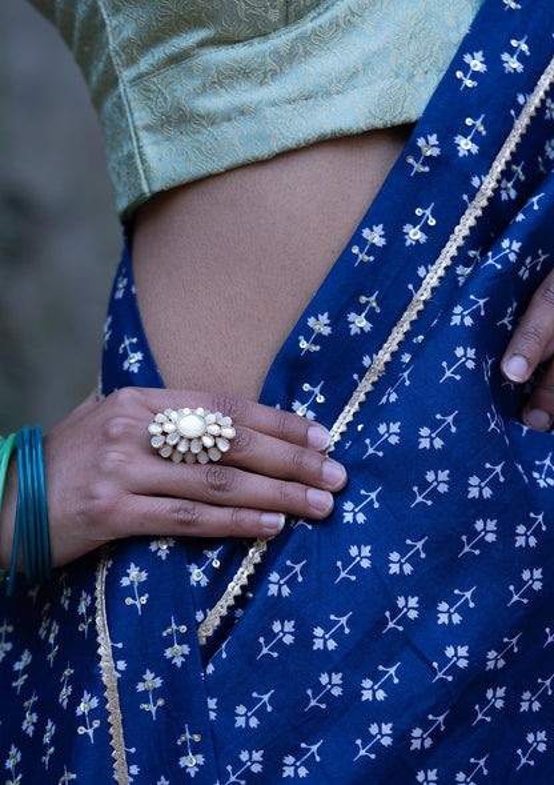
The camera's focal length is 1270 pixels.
* **the kundan ring end-to-end length:** 3.4 centimetres
* **the teal bangle at [31, 509] measured length:** 6.7 centimetres
